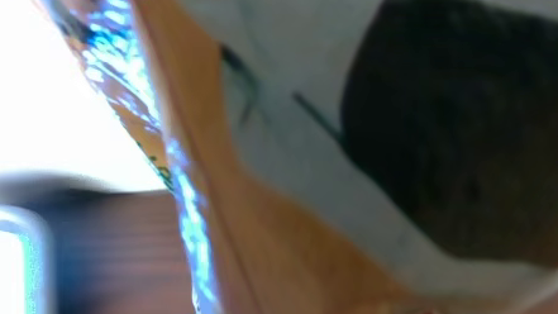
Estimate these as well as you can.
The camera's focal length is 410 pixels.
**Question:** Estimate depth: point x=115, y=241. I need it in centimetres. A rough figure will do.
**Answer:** approximately 31 centimetres

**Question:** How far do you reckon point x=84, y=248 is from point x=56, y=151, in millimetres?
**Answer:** approximately 81 millimetres

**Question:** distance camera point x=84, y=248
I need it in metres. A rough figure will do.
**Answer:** approximately 0.31 metres

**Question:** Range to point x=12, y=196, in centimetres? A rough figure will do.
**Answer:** approximately 32 centimetres

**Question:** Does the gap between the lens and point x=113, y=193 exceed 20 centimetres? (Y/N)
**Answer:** Y

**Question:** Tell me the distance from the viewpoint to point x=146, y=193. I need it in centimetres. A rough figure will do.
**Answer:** approximately 33 centimetres

